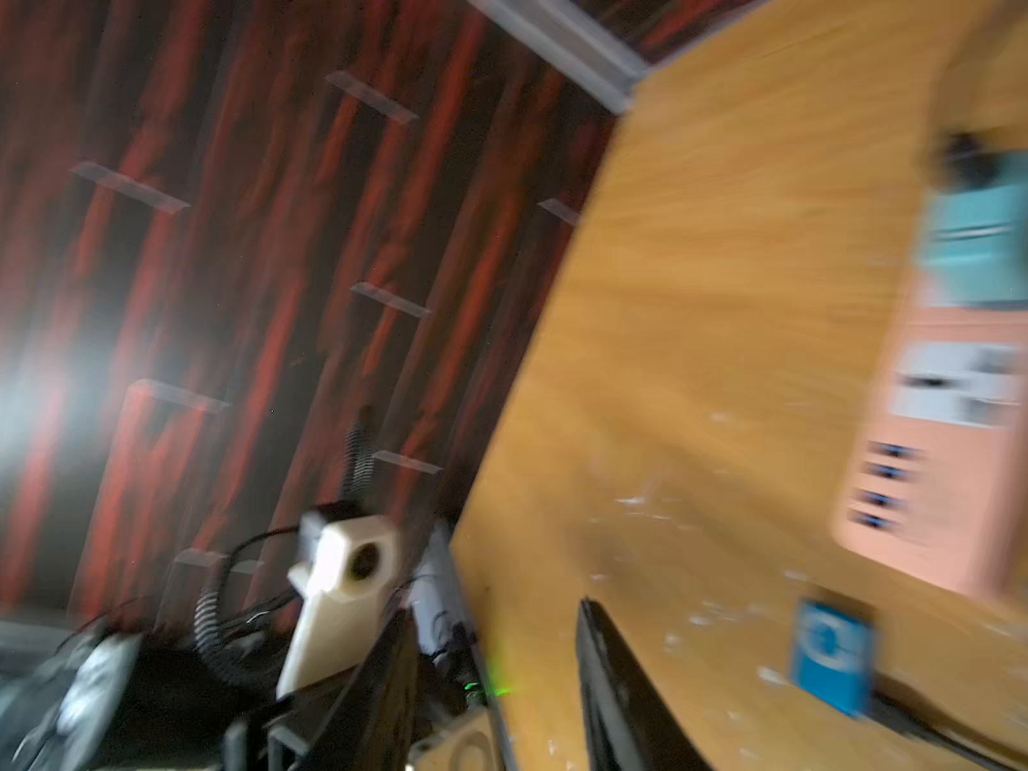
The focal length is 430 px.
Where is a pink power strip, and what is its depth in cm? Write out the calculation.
Location: (946, 459)
Endpoints: (910, 574), (990, 310)
Size in pixels = √((990 - 910)² + (574 - 310)²) = 276 px
Actual size ≈ 10.6 cm
Depth = focal length × actual size / size in pixels = 430 × 10.6 / 276 = 16.5 cm
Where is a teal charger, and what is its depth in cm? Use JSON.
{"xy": [988, 255], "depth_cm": 15.1}
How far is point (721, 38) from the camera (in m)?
0.44
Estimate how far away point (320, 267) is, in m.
0.62
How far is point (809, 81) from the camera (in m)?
0.33
